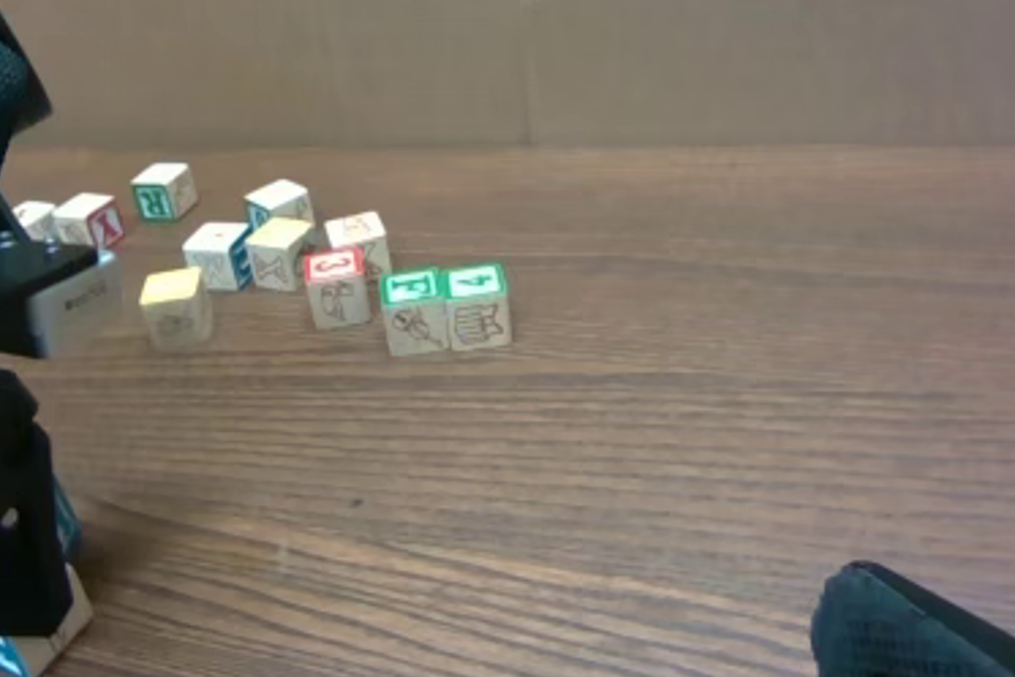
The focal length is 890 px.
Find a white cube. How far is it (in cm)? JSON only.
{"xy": [357, 232], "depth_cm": 49.4}
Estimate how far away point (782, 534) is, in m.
0.310
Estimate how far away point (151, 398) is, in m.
0.438
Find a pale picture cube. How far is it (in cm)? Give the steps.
Location: (338, 289)
Edge pixels: (330, 250), (344, 325)
Apparent span = √((344 - 330)² + (325 - 250)²) = 76 px
Real span ≈ 4.0 cm
Distance = focal length × real span / apparent span = 890 × 4.0 / 76 = 46.8 cm
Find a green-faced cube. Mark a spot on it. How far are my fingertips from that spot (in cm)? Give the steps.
Where the fingertips would meet: pixel (398, 605), depth ≈ 9.5 cm
Green-faced cube: pixel (412, 289), depth ≈ 43.1 cm
Forward = object depth - fingertip depth = 43.1 - 9.5 = 33.6 cm
Right of the fingertips ≈ 0.6 cm
Down from the fingertips ≈ -3.1 cm
Distance = √(forward² + right² + down²) = √(33.6² + 0.6² + (-3.1)²) = 33.7 cm
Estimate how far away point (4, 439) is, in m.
0.243
